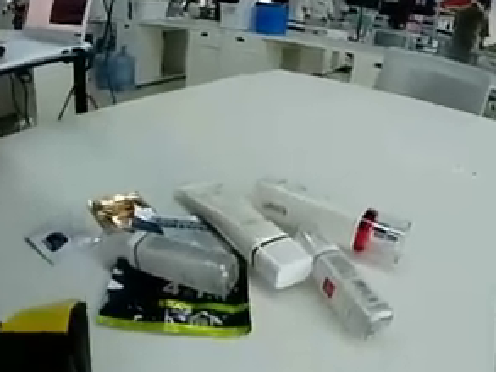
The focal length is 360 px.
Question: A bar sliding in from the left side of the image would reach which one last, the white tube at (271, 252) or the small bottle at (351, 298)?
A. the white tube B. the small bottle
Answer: B

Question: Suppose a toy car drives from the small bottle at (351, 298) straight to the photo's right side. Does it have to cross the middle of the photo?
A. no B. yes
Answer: A

